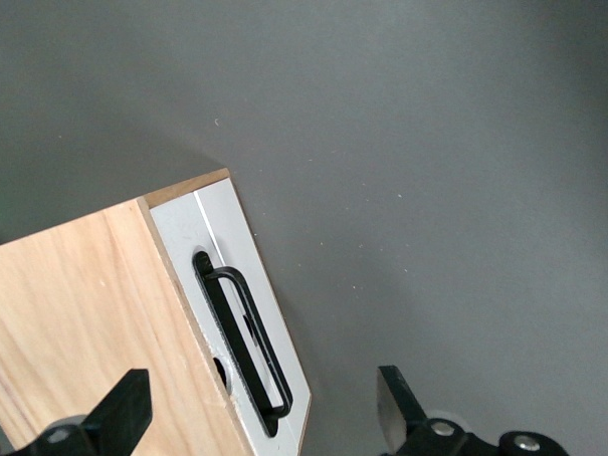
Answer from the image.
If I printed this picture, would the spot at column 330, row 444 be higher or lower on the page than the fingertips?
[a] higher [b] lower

[b]

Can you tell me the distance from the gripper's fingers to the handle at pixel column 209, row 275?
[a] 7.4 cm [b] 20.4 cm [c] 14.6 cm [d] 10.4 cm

[b]

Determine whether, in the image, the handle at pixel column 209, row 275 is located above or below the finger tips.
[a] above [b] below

[a]

